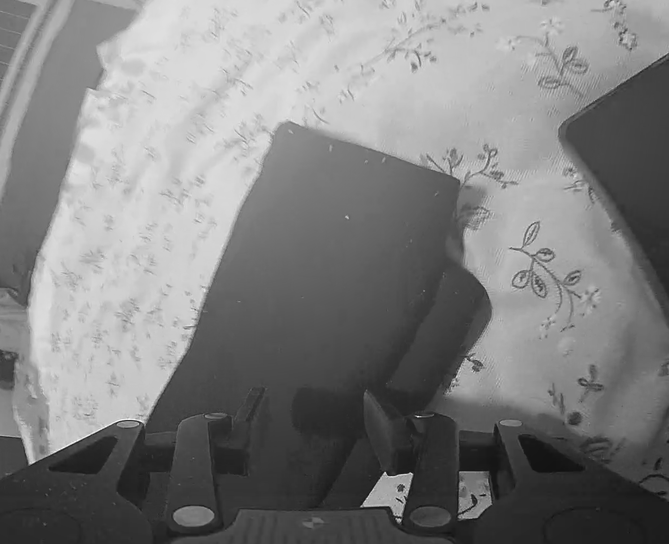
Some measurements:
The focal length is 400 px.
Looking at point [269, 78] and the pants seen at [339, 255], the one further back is point [269, 78].
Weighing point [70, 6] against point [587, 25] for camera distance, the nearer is point [587, 25].
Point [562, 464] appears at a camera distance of 0.07 meters.
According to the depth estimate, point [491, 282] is 0.13 meters from the camera.
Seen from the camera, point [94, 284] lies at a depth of 0.45 meters.
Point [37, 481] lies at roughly 0.05 meters from the camera.
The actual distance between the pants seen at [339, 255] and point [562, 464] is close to 0.11 meters.
